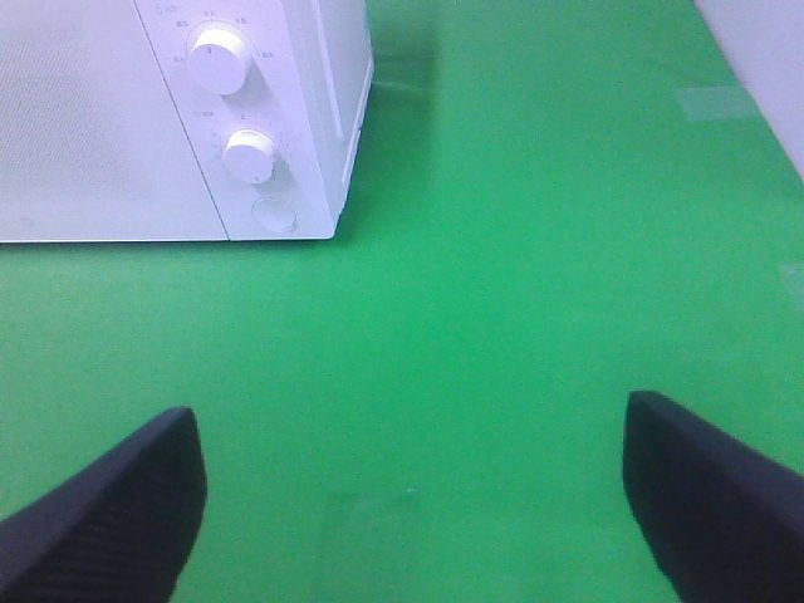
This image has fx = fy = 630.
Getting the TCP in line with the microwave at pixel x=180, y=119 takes 15.1 centimetres left and 1.8 centimetres up.
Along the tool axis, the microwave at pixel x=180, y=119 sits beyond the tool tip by 36.2 centimetres.
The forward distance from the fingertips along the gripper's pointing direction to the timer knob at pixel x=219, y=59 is 31.8 centimetres.
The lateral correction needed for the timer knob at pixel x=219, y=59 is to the left.
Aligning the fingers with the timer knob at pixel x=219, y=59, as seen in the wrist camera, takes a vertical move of 6.0 centimetres up.
